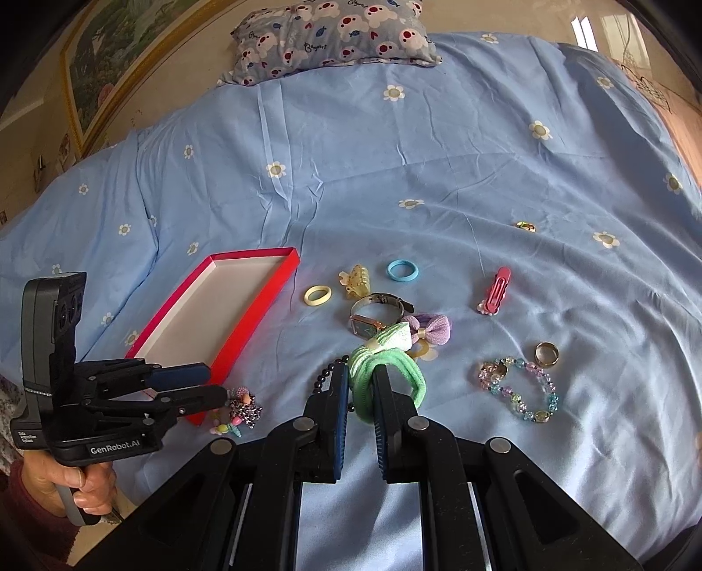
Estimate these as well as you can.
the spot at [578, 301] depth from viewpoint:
20 cm.
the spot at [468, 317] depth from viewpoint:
24 cm.
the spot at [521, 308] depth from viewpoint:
23 cm.
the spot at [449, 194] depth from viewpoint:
43 cm.
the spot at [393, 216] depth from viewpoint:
43 cm.
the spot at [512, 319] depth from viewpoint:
22 cm.
